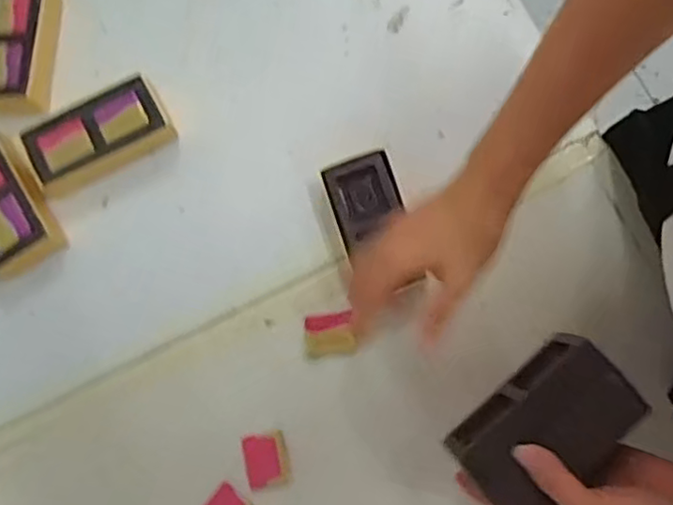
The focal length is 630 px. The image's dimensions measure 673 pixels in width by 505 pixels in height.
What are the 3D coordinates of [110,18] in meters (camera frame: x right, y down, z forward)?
(-0.199, -0.208, 0.570)

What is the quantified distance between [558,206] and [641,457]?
22.0 cm

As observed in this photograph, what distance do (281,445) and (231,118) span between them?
27.8 cm

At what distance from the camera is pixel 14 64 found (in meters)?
0.552

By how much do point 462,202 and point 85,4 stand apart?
408 mm

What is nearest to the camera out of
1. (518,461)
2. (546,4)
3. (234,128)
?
(518,461)

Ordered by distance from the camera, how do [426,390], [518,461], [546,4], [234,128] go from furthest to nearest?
[546,4]
[234,128]
[426,390]
[518,461]

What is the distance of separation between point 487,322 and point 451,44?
0.246 meters

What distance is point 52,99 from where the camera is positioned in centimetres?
55.5

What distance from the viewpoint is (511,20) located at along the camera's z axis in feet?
1.794

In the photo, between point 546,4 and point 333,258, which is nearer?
point 333,258

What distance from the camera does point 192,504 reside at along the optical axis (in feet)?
1.666

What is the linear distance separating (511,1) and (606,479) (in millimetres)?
403

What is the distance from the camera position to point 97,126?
534mm

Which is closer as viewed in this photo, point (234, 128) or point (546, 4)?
point (234, 128)

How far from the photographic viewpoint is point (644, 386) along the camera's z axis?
1.604 feet

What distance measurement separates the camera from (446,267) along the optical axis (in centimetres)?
36.5

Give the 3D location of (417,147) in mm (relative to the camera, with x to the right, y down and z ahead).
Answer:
(71, -91, 540)

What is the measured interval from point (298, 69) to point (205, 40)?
89 millimetres

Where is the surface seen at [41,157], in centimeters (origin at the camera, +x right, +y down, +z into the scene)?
(-23.8, -7.8, 53.0)

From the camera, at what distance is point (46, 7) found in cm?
56.4

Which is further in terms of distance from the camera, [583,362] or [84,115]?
[84,115]

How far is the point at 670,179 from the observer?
0.400m
